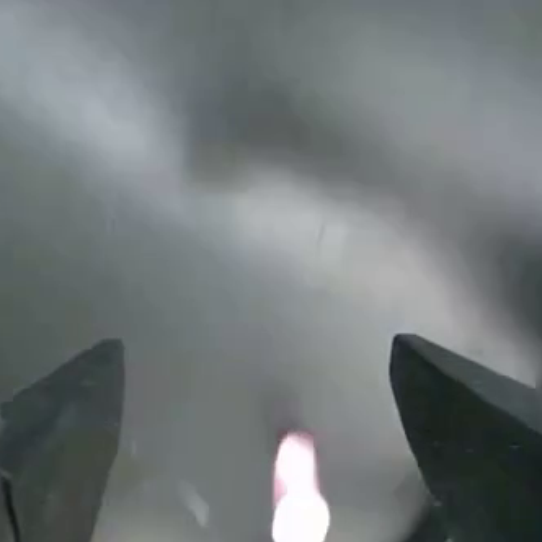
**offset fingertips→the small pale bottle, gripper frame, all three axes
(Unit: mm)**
Right: 31 millimeters, down: 156 millimeters, forward: 130 millimeters.

